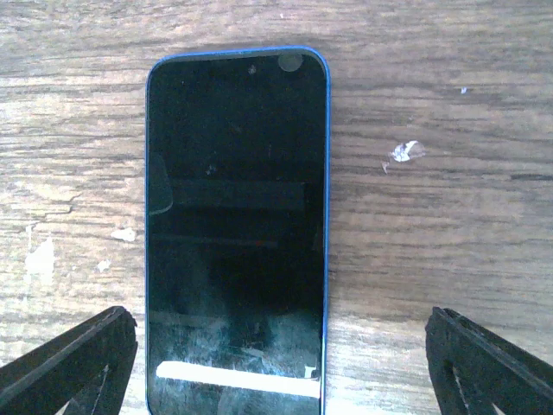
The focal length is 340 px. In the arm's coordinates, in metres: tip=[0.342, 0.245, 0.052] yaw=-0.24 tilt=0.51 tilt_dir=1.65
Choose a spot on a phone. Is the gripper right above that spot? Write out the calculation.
Phone: pixel (238, 118)
Going straight down, the gripper lands at: (293, 305)
Gap right in the image ≈ -0.021 m
Gap up in the image ≈ 0.069 m
Image right, in the arm's axes = (cos(yaw), sin(yaw)) = (cos(-0.24), sin(-0.24)) = (0.971, -0.238)
Image up, in the arm's axes = (-sin(yaw), cos(yaw)) = (0.238, 0.971)
Move = gap right · image right + gap up · image up = -0.021 · (0.971, -0.238) + 0.069 · (0.238, 0.971) = (-0.004, 0.072) m
Target = tip + move = (0.342, 0.245) + (-0.004, 0.072) = (0.338, 0.317) m
Distance to move = √((-0.004)² + 0.072²) = 0.072 m
Lined up (within 0.02 m)? 0.072 ≥ 0.02, so no
